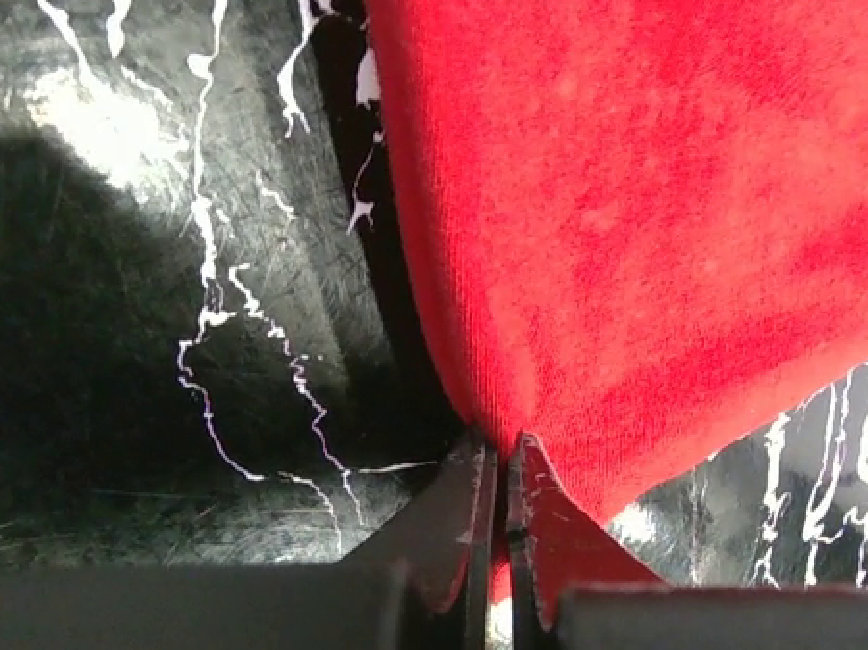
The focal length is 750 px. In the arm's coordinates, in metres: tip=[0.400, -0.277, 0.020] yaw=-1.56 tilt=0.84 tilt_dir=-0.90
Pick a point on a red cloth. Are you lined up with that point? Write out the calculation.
Red cloth: at (705, 175)
Where the gripper would land if lowered vertically: (483, 439)
Gap right in the picture ≈ 0.049 m
Gap up in the picture ≈ 0.050 m
Picture right, in the arm's axes = (cos(yaw), sin(yaw)) = (cos(-1.56), sin(-1.56)) = (0.011, -1.000)
Picture up, in the arm's axes = (-sin(yaw), cos(yaw)) = (1.000, 0.011)
Move = gap right × picture right + gap up × picture up = 0.049 × (0.011, -1.000) + 0.050 × (1.000, 0.011) = (0.051, -0.048) m
New position = tip + move = (0.400, -0.277) + (0.051, -0.048) = (0.451, -0.325) m
Length of the move = √(0.051² + (-0.048)²) = 0.070 m
Lined up (within 0.02 m)? 0.070 ≥ 0.02, so no
